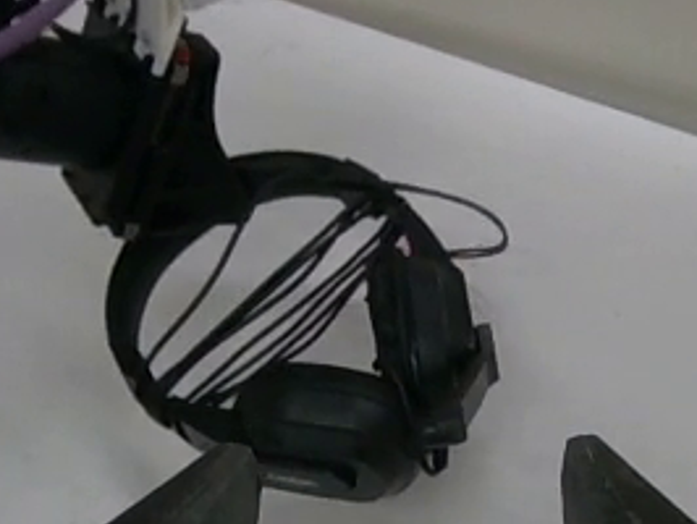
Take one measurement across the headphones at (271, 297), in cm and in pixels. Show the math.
True size ≈ 17.6 cm
Edges: (157, 234), (476, 411)
Apparent size = √((476 − 157)² + (411 − 234)²) = 365 px
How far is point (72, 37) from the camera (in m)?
0.43
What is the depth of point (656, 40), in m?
0.68
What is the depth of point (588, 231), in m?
0.65
